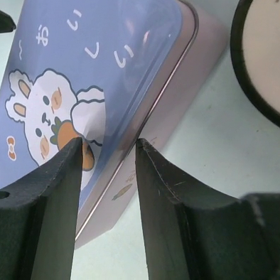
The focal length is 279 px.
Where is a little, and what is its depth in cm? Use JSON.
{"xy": [110, 145], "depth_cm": 13.8}
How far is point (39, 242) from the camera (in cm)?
6.1
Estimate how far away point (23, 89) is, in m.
0.18
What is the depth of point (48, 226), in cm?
6.9
